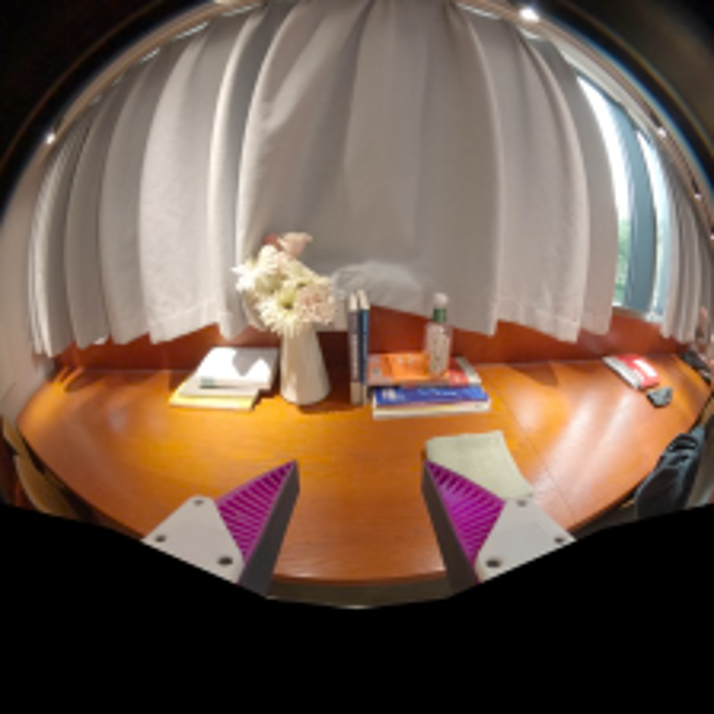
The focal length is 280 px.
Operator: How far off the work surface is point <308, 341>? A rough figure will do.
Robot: 15 cm
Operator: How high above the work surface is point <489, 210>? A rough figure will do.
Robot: 46 cm
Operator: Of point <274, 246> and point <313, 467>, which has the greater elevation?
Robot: point <274, 246>
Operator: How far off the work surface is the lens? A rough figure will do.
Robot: 42 cm
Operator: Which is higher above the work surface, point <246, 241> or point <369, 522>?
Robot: point <246, 241>
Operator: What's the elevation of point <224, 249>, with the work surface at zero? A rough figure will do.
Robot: 39 cm
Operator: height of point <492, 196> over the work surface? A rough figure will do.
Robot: 50 cm
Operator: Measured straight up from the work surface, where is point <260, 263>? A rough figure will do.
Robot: 35 cm
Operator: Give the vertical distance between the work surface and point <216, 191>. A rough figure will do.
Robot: 53 cm
